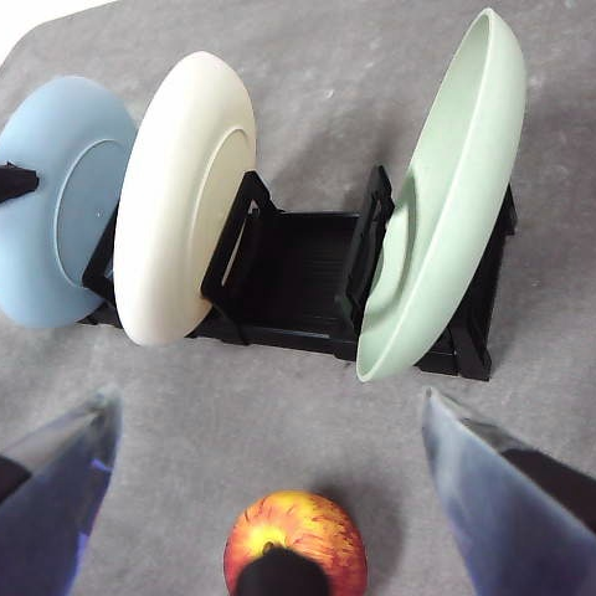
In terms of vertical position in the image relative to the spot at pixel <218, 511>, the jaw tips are further up.
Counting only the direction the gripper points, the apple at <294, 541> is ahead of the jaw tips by 4.0in.
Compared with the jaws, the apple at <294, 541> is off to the right.
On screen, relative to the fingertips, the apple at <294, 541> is lower.
